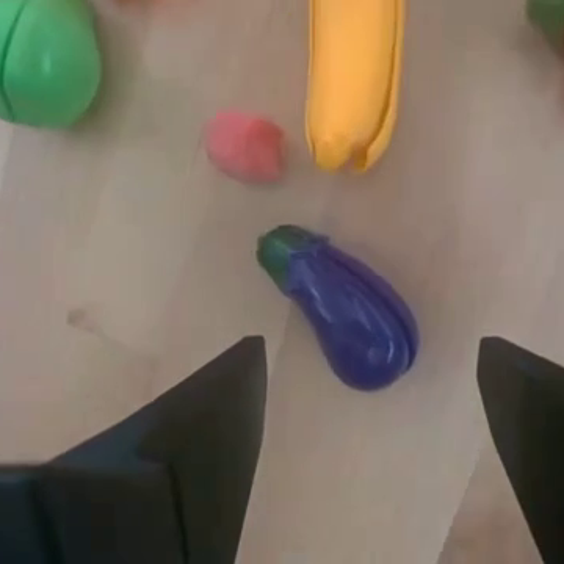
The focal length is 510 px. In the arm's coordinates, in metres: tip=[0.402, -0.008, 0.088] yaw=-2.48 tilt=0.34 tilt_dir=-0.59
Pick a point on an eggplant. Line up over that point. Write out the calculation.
Eggplant: pixel (359, 315)
Spot straight below the gripper: (367, 324)
Gap right in the image ≈ -0.003 m
Gap up in the image ≈ 0.002 m
Image right, in the arm's axes = (cos(yaw), sin(yaw)) = (cos(-2.48), sin(-2.48)) = (-0.789, -0.614)
Image up, in the arm's axes = (-sin(yaw), cos(yaw)) = (0.614, -0.789)
Move = gap right × image right + gap up × image up = -0.003 × (-0.789, -0.614) + 0.002 × (0.614, -0.789) = (0.004, 0.000) m
Target = tip + move = (0.402, -0.008) + (0.004, 0.000) = (0.406, -0.008) m
Distance to move = √(0.004² + 0.000²) = 0.004 m
Lined up already (within 0.02 m)? 0.004 < 0.02, so yes
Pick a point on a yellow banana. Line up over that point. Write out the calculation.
Yellow banana: pixel (356, 25)
Spot straight below the gripper: (367, 324)
Gap right in the image ≈ -0.005 m
Gap up in the image ≈ 0.101 m
Image right, in the arm's axes = (cos(yaw), sin(yaw)) = (cos(-2.48), sin(-2.48)) = (-0.789, -0.614)
Image up, in the arm's axes = (-sin(yaw), cos(yaw)) = (0.614, -0.789)
Move = gap right × image right + gap up × image up = -0.005 × (-0.789, -0.614) + 0.101 × (0.614, -0.789) = (0.066, -0.077) m
Target = tip + move = (0.402, -0.008) + (0.066, -0.077) = (0.468, -0.085) m
Distance to move = √(0.066² + (-0.077)²) = 0.101 m
Lined up already (within 0.02 m)? 0.101 ≥ 0.02, so no
